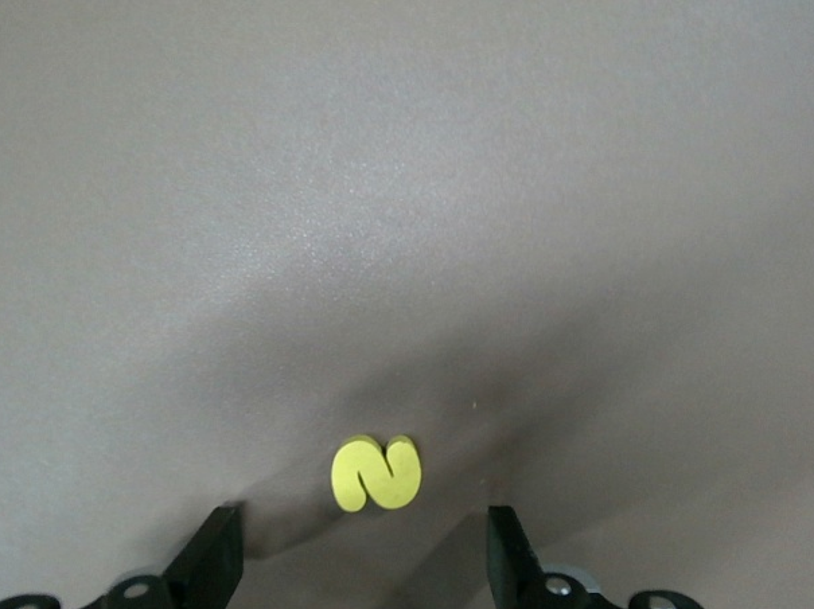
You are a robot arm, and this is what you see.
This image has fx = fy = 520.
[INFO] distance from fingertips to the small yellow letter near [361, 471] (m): 0.027
